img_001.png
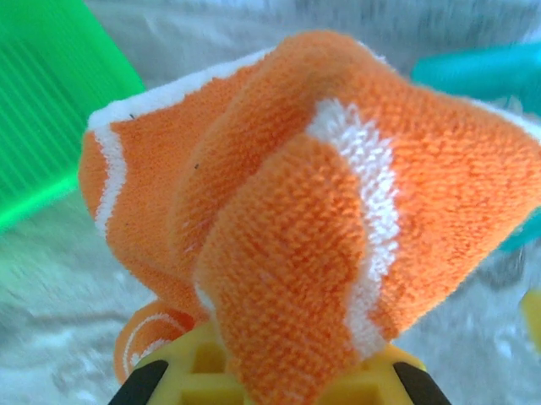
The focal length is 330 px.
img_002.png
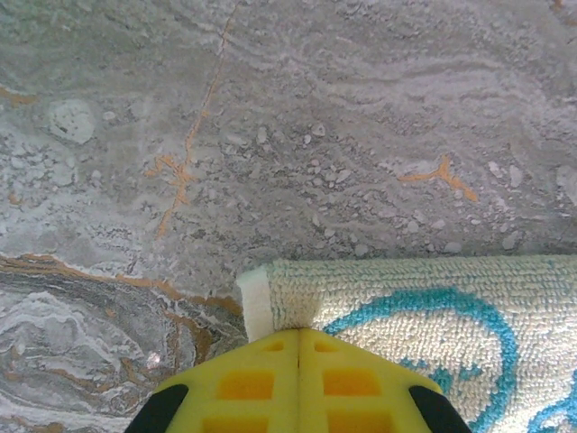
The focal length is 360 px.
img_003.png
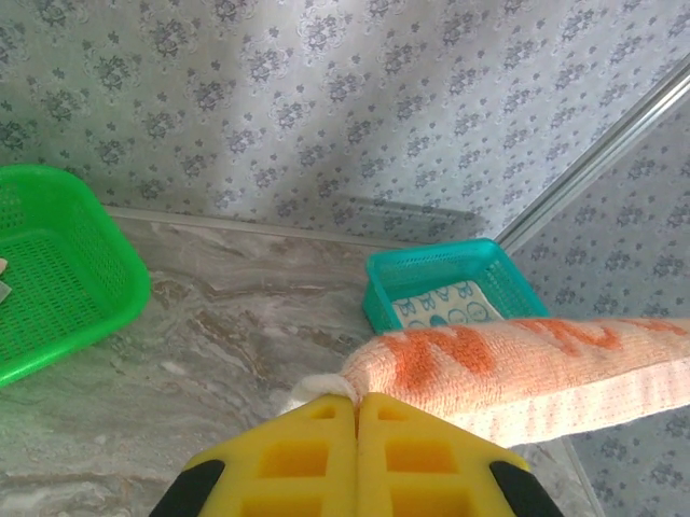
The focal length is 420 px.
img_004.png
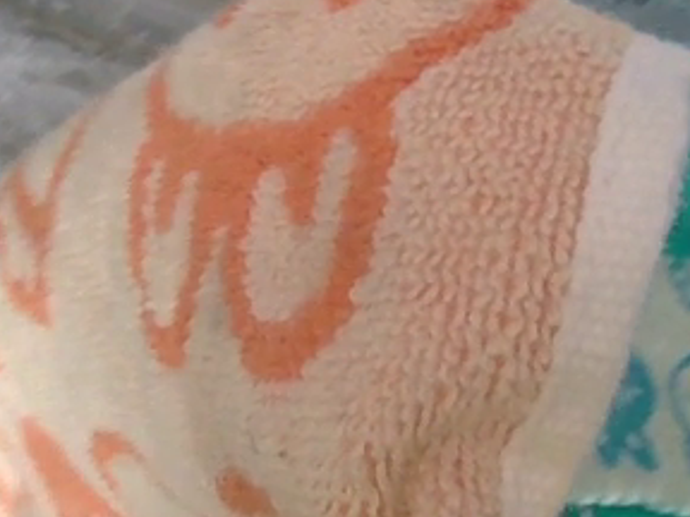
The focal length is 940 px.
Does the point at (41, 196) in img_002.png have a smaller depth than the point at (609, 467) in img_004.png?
Yes

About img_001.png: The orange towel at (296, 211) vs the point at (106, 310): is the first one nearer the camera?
Yes

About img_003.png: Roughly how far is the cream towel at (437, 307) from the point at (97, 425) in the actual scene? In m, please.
0.570 m

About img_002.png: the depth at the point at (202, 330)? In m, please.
0.094 m

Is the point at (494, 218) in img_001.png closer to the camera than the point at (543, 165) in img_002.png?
Yes

